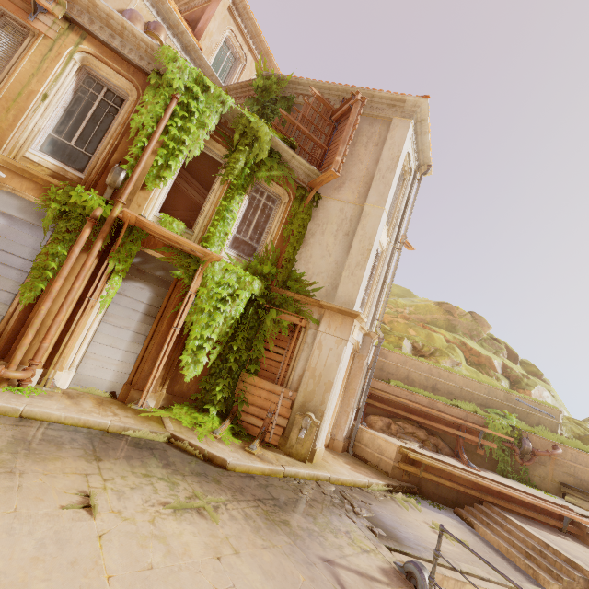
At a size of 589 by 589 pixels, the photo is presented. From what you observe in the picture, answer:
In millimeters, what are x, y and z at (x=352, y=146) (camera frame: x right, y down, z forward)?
(2232, -5643, 11250)

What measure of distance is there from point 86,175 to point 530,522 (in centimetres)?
1601

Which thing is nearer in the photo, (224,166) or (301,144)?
(224,166)

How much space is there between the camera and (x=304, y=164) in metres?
10.2

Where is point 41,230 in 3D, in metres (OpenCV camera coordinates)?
(-6.11, -1.55, 7.12)

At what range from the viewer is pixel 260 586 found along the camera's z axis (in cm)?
354

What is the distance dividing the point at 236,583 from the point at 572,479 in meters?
14.6

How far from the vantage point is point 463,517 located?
8.62 meters

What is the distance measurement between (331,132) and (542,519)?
14.6 meters

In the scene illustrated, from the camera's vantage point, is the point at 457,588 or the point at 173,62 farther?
the point at 173,62

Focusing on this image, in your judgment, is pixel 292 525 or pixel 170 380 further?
pixel 170 380

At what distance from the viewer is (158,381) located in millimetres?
8180

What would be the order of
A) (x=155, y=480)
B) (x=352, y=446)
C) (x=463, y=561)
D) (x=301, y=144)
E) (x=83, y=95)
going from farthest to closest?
(x=301, y=144) > (x=352, y=446) > (x=83, y=95) > (x=463, y=561) > (x=155, y=480)

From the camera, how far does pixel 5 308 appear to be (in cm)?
677

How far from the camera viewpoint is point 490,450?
473 inches

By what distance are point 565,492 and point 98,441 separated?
51.8ft

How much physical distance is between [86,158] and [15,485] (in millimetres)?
7518

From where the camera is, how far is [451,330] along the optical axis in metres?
25.2

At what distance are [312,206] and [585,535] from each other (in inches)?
520

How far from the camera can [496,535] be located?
7.86 metres

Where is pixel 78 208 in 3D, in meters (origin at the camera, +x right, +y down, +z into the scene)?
(-5.17, -2.06, 7.05)

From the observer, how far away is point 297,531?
196 inches

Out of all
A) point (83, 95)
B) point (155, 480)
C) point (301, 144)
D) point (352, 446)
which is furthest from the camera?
point (301, 144)
